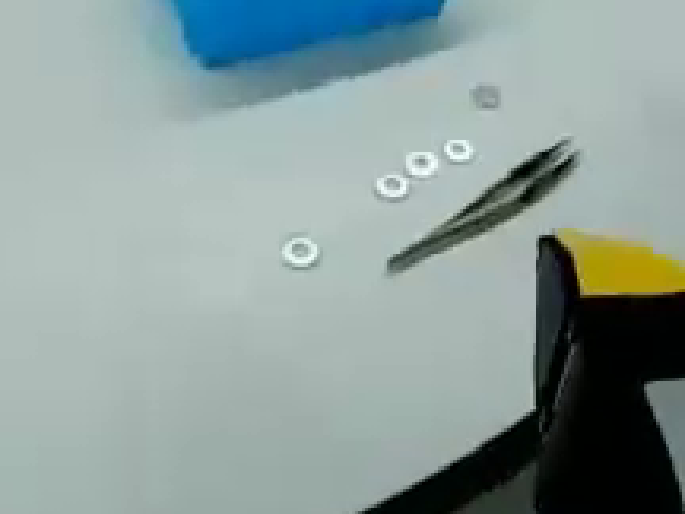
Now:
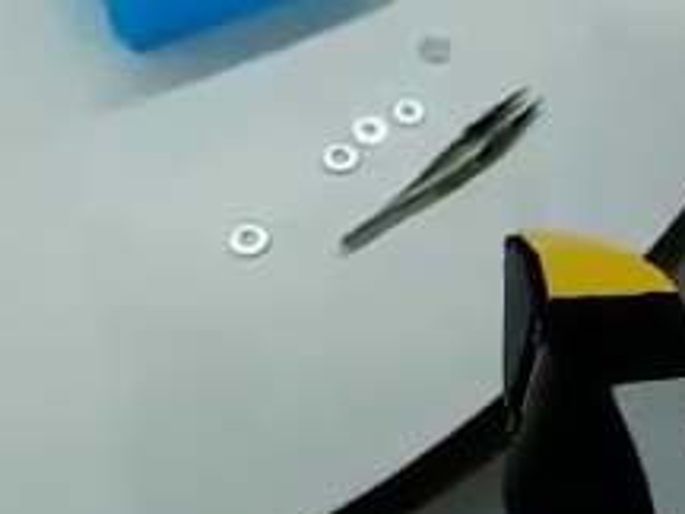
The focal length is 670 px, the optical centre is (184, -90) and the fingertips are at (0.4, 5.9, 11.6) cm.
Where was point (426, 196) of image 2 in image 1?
[470, 228]
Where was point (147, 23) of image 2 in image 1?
[221, 43]
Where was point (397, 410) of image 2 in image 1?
[421, 424]
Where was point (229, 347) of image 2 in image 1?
[273, 354]
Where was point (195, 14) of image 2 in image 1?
[267, 38]
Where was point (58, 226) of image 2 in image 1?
[116, 229]
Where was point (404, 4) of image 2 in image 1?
[459, 52]
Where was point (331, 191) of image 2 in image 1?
[381, 216]
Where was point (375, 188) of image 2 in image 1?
[423, 216]
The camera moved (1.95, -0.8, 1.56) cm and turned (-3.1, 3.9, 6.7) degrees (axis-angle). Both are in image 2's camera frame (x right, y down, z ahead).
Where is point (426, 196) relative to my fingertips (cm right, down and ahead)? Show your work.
In image 1: (470, 228)
Lens distortion: too large to triangulate
Depth ≈ 24.4 cm
Right of the camera ≈ 9.9 cm
Down from the camera ≈ 11.7 cm
Offset = (right, down, depth) - fingertips = (9.9, 11.7, 24.4) - (0.4, 5.9, 11.6) = (9.5, 5.8, 12.8) cm
Between the fingers? no
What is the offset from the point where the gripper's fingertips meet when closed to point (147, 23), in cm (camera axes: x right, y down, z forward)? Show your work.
In image 1: (221, 43)
Lens distortion: small
Without the rotation = (221, 43) rotated by (3.1, -3.9, -6.7) degrees = (188, 3)
Parallax in x = 188 - 147 = 41 px
Pixels from centre = 188 - 184 = 4 px
Depth = (focal length * move right - pixels from centre * move ahead) / parallax = (670 * 1.95 - 4 * 1.56) / 41 = (1306.5 - 6.24) / 41 = 1300.26 / 41 = 31.7 cm
Right of the camera = (x - centre x) * depth / focal length = (147 - 184) * 31.7 / 670 = -1.8 cm
Down from the camera = (y - centre y) * depth / focal length = (23 - (-90)) * 31.7 / 670 = 5.3 cm
Offset = (right, down, depth) - fingertips = (-1.8, 5.3, 31.7) - (0.4, 5.9, 11.6) = (-2.2, -0.6, 20.1) cm
Between the fingers? no
